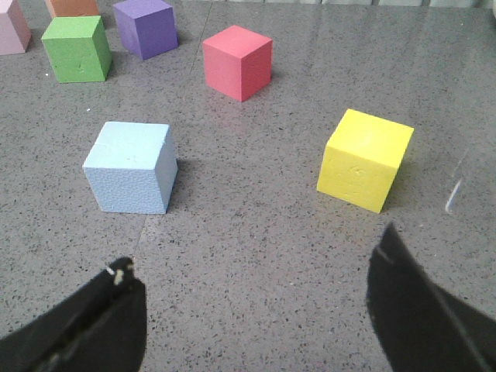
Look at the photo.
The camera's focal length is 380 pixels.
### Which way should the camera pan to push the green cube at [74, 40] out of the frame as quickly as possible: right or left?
Right.

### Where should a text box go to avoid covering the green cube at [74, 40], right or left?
Right.

